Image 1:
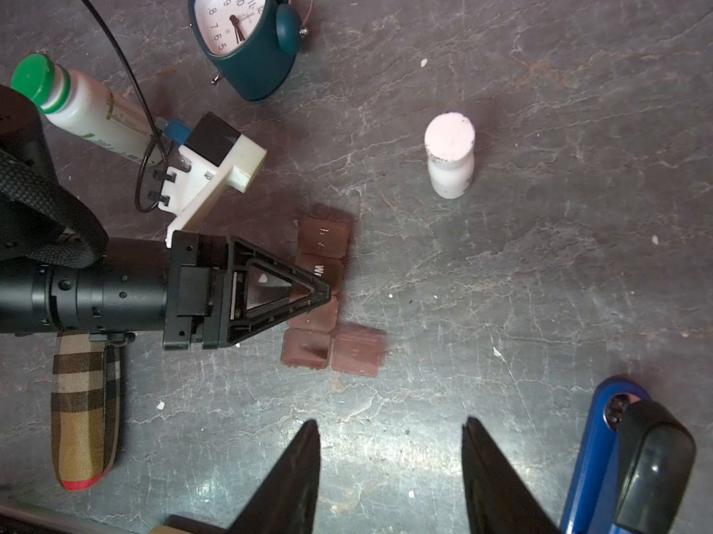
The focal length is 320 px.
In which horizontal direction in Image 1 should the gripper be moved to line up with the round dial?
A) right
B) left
B

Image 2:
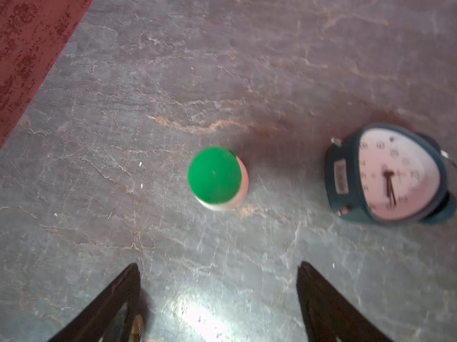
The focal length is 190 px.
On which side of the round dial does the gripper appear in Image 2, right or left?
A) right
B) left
B

